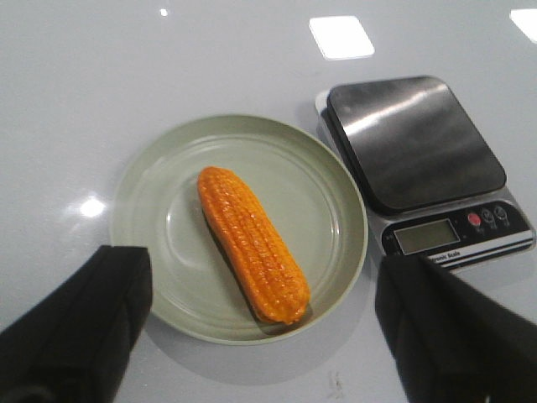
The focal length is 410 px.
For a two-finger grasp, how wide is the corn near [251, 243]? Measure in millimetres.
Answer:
It's about 40 millimetres across.
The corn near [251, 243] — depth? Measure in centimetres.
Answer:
Somewhere near 28.9 centimetres.
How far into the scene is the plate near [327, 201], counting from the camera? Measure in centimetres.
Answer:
Close to 35.9 centimetres.
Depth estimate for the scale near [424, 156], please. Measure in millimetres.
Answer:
Somewhere near 369 millimetres.
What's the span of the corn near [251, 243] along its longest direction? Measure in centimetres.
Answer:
Around 13.4 centimetres long.
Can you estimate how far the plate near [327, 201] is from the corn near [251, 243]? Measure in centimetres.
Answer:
Straight line: 9.8 centimetres.
